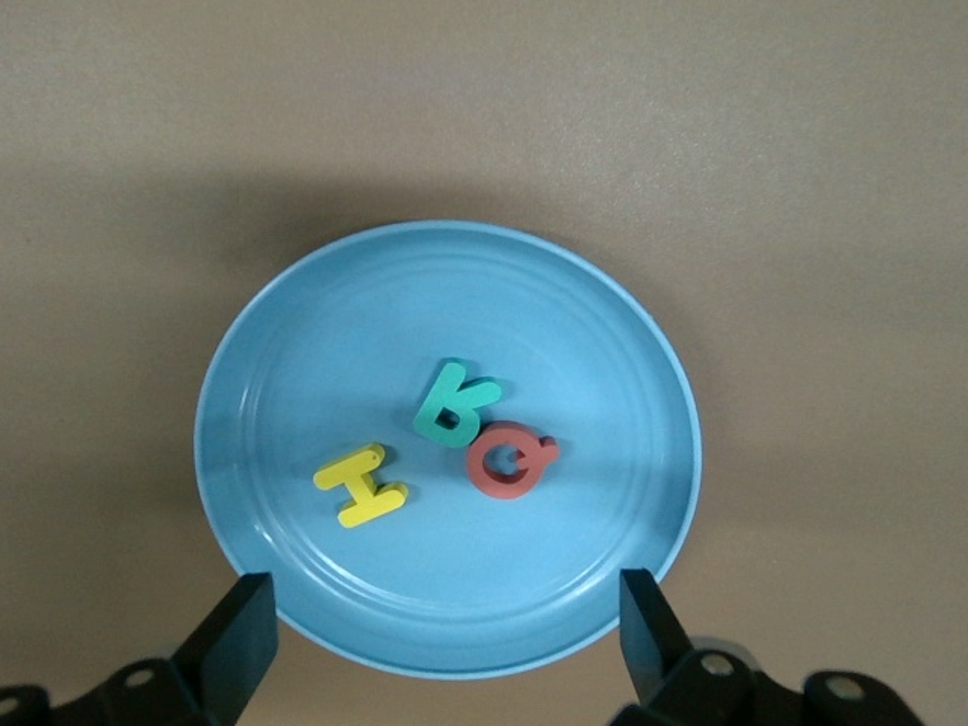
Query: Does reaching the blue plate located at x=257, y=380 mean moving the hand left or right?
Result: Left.
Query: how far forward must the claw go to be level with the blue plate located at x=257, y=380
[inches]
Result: 2.9 inches.
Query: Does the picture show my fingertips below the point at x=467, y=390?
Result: Yes.
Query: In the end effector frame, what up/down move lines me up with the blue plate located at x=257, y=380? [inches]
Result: Up by 1.8 inches.
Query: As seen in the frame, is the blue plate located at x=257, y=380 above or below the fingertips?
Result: Above.
